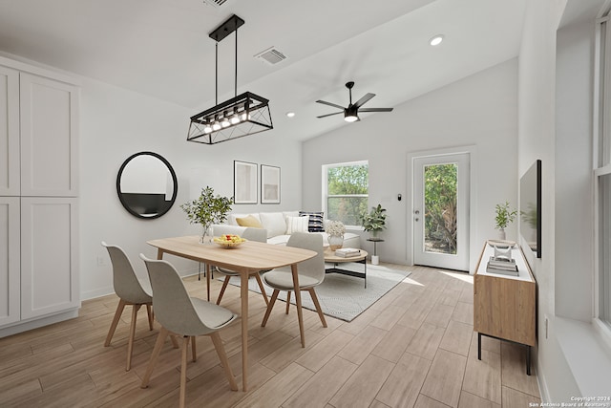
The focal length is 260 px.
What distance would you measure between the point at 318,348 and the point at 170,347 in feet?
4.03

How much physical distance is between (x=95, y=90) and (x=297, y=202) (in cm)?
423

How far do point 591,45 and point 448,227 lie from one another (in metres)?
3.69

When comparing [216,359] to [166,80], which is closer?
[216,359]

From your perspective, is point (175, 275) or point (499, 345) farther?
point (499, 345)

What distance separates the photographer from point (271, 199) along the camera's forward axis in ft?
19.0

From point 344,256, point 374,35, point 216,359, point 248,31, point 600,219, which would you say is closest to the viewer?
point 600,219

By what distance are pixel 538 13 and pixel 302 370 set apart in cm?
325

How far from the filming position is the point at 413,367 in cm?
193

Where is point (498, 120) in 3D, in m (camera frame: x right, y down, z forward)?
(3.01, -1.29, 4.11)

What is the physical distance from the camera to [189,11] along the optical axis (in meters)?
2.25

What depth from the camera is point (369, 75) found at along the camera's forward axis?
3941mm

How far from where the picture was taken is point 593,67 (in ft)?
4.17

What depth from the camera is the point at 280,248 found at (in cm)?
238

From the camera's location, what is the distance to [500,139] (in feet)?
13.4

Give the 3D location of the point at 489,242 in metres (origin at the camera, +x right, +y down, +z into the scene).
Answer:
(2.49, 0.52, 3.57)

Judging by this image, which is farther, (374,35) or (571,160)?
(374,35)

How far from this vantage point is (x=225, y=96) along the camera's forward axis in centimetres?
384

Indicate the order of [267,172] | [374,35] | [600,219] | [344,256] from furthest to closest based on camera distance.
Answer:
[267,172], [344,256], [374,35], [600,219]

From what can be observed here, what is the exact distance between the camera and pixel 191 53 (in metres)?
2.79

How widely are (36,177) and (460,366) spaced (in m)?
3.95

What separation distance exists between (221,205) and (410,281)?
119 inches

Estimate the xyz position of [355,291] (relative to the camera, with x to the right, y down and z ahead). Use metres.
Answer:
(0.66, 1.16, 3.49)
